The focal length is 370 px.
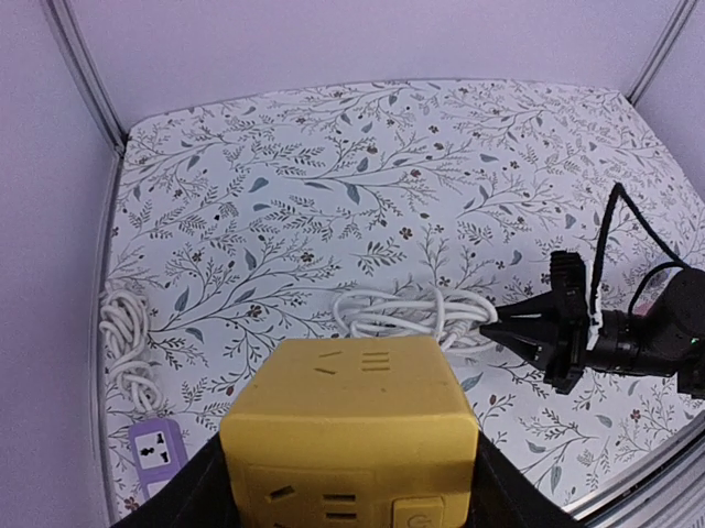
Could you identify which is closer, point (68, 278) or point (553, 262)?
point (553, 262)

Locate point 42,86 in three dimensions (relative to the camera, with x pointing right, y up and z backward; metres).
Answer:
(-0.401, 0.225, -0.340)

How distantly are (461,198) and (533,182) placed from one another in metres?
0.14

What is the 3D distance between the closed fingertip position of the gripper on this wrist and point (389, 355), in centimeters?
3.2

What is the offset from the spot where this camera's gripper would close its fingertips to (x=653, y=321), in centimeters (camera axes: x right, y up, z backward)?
(24.9, 0.1, -14.3)

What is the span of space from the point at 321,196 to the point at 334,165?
5.9 cm

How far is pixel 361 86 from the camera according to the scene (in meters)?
0.62

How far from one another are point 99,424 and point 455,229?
0.51 meters

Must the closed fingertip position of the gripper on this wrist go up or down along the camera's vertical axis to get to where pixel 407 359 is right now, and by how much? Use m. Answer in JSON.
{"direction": "up", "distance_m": 0.023}

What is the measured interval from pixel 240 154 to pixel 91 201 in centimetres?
24.6

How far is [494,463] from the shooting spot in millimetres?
72

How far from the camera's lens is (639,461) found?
12.98 inches

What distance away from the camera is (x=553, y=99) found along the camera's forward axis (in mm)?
656

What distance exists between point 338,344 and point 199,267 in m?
0.36

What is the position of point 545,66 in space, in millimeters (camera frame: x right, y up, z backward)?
(417, 408, -652)

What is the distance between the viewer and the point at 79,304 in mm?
406

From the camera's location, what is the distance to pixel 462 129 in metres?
0.58

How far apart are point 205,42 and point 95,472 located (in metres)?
0.61

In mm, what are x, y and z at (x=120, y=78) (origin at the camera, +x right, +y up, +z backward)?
(-372, 292, -484)

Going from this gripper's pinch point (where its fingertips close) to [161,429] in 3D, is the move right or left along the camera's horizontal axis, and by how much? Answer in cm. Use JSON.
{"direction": "left", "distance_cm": 18.6}

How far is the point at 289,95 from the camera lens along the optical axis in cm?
59.9

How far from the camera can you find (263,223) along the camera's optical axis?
1.540 feet

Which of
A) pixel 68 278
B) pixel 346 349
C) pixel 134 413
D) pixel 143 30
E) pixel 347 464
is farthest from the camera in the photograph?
pixel 143 30

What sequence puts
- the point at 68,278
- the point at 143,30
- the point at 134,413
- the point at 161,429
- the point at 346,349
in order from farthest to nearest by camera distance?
the point at 143,30
the point at 68,278
the point at 134,413
the point at 161,429
the point at 346,349

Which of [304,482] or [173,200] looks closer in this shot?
[304,482]

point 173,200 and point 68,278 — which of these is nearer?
point 68,278

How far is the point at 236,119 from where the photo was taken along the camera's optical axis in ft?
1.85
